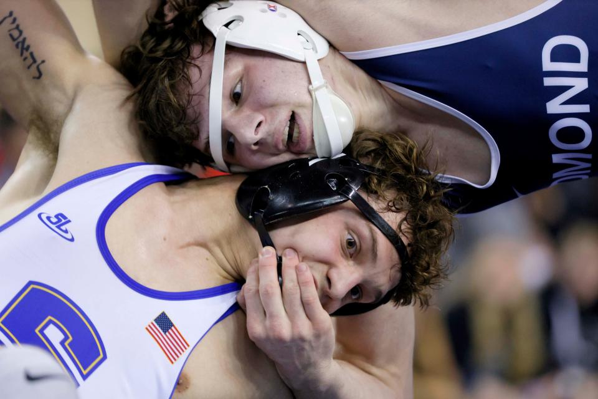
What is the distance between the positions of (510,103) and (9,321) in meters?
1.94

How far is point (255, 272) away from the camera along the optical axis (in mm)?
3846

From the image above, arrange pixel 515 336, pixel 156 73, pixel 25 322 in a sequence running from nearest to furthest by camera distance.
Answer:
pixel 25 322 < pixel 156 73 < pixel 515 336

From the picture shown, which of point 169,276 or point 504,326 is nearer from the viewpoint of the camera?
point 169,276

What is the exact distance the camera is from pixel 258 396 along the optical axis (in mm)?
3949

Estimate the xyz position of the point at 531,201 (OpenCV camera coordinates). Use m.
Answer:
(1.44, 0.01, 7.80)

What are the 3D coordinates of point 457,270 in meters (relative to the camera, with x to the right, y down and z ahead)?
(0.92, 0.41, 7.33)

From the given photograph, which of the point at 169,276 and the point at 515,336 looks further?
the point at 515,336

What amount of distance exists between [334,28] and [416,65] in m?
0.33

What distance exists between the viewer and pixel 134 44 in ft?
15.8

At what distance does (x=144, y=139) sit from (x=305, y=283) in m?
1.22

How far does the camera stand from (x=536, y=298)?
23.5 ft

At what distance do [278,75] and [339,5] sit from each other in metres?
0.46

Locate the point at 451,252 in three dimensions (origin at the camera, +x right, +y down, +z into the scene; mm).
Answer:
(894, 313, 7398)

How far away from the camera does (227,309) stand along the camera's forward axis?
3996mm

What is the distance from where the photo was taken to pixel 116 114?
14.7 ft

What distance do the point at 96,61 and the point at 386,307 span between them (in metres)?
1.46

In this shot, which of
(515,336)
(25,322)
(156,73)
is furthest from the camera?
(515,336)

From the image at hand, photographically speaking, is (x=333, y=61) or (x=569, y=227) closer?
(x=333, y=61)

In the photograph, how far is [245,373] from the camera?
12.9 feet

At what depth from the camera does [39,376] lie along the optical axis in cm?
230

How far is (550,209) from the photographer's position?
7691mm

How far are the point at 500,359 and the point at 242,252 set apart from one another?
3.20 meters
